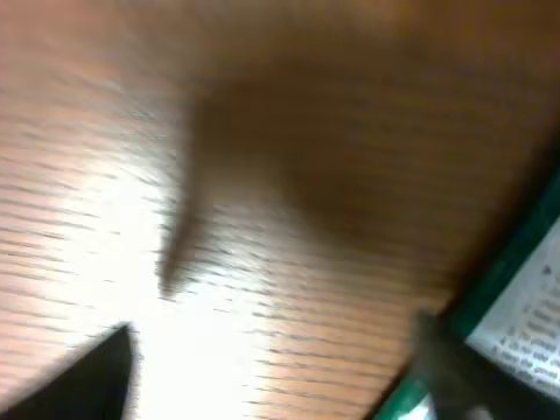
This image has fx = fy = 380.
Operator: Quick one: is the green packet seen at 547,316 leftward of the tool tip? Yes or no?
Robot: No.
